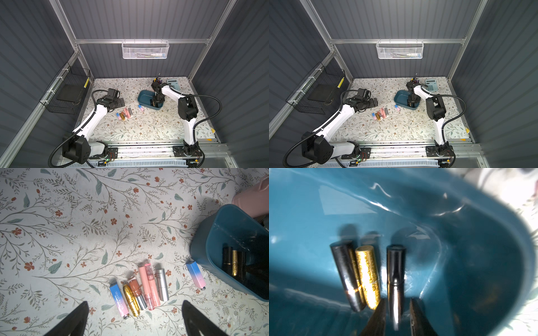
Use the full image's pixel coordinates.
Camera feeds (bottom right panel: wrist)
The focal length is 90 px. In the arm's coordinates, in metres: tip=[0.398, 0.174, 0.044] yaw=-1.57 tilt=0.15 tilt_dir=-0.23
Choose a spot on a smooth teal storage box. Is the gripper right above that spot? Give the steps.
Smooth teal storage box: at (341, 204)
Where the gripper would land: (400, 298)
Offset right in the image ≈ -0.053 m
Offset up in the image ≈ 0.088 m
Image right, in the arm's axes = (cos(yaw), sin(yaw)) = (cos(-1.57), sin(-1.57)) = (0.001, -1.000)
Image up, in the arm's axes = (-sin(yaw), cos(yaw)) = (1.000, 0.001)
Move = offset right · image right + offset up · image up = -0.053 · (0.001, -1.000) + 0.088 · (1.000, 0.001) = (0.088, 0.053) m
Target = tip + move = (0.398, 0.174) + (0.088, 0.053) = (0.486, 0.227) m
Length of the move = √(0.088² + 0.053²) = 0.103 m
Lined up (within 0.02 m)? 0.103 ≥ 0.02, so no
